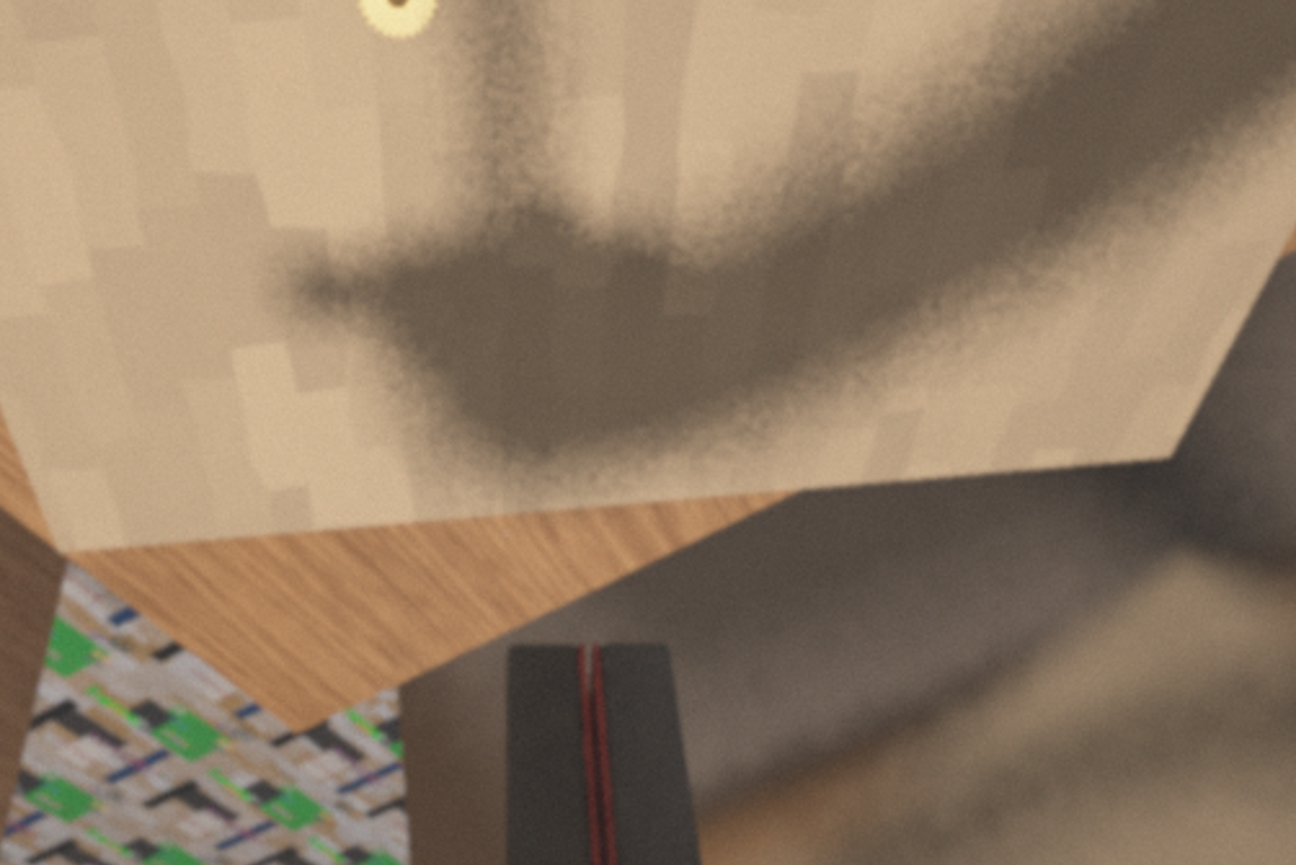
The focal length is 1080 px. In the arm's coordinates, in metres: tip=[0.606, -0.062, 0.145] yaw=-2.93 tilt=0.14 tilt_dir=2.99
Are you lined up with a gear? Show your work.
Gear: pixel (404, 6)
Going straight down, the gripper lands at: (443, 65)
Gap right in the image ~ -0.010 m
Gap up in the image ~ 0.019 m
Image right, in the arm's axes = (cos(yaw), sin(yaw)) = (cos(-2.93), sin(-2.93)) = (-0.978, -0.210)
Image up, in the arm's axes = (-sin(yaw), cos(yaw)) = (0.210, -0.978)
Move = gap right * image right + gap up * image up = -0.010 * (-0.978, -0.210) + 0.019 * (0.210, -0.978) = (0.014, -0.016) m
New position = tip + move = (0.606, -0.062) + (0.014, -0.016) = (0.620, -0.078) m
Length of the move = sqrt(0.014**2 + (-0.016)**2) = 0.021 m
Lined up (within 0.02 m)? 0.021 >= 0.02, so no
